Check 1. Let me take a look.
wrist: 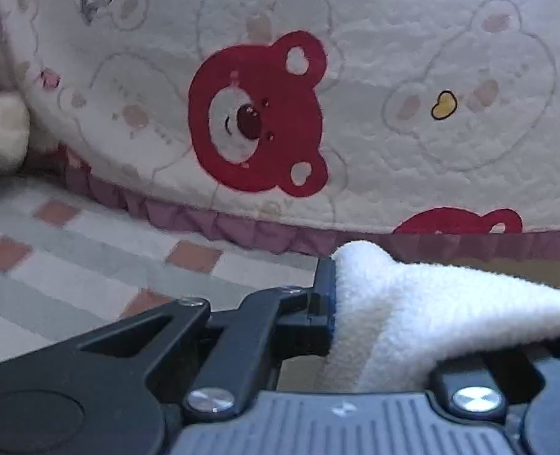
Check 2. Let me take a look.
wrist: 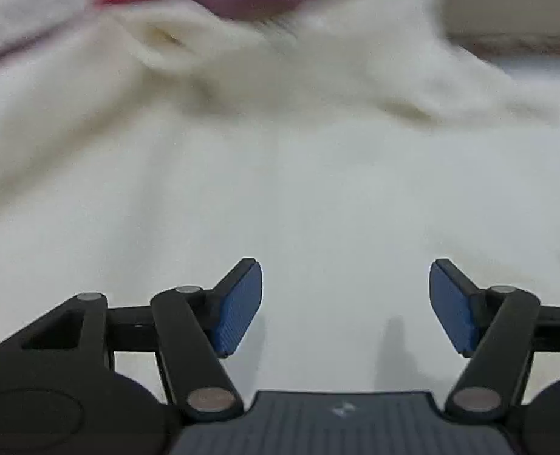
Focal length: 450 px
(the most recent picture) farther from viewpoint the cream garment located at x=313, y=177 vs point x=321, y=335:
cream garment located at x=313, y=177
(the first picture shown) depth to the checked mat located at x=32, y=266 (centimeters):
52.5
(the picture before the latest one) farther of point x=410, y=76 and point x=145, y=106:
point x=145, y=106
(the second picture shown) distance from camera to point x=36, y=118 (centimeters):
22.8
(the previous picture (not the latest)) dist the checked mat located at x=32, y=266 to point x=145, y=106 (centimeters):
29.2
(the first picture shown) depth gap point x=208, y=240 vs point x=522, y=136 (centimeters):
11.1
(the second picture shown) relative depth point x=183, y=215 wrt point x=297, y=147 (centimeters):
-3.4
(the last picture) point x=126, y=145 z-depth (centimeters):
23.7
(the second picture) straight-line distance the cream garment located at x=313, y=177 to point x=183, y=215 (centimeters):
6.8
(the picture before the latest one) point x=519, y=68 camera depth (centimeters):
51.5
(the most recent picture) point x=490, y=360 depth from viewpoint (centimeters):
6.8
